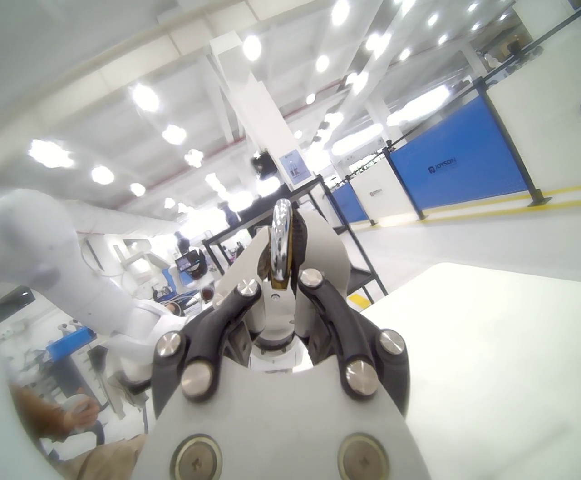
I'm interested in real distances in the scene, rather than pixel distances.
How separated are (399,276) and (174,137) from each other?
4.26 metres

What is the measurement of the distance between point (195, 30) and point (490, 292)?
3.70 metres

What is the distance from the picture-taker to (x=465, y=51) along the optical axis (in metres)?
4.75

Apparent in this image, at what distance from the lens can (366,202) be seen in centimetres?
388.5

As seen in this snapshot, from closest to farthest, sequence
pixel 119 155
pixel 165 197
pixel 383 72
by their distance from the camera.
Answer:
pixel 119 155 < pixel 383 72 < pixel 165 197

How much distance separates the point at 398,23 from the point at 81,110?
17.104 ft

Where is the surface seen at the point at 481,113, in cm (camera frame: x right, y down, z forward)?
(165.9, -100.4, 174.8)

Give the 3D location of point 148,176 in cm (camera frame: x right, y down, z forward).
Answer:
(-307.6, -121.3, 475.9)

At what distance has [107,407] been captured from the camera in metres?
2.23

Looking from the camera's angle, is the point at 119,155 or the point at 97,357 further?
the point at 119,155

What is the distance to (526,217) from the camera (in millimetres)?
1614

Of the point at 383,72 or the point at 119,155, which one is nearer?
the point at 119,155

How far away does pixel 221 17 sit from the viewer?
2.56 m

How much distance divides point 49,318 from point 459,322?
14.514 feet

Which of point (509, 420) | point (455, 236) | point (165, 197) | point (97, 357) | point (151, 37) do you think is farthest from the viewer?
point (165, 197)

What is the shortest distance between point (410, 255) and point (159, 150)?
15.429ft

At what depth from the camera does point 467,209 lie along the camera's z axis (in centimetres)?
236.6

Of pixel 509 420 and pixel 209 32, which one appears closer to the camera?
pixel 509 420

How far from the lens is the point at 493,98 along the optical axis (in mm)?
1607

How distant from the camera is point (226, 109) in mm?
4150

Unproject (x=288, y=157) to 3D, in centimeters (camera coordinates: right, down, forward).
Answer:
(0.8, -108.4, 323.1)

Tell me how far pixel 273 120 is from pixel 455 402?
3.46 meters

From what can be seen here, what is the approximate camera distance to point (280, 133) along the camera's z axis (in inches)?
125.68
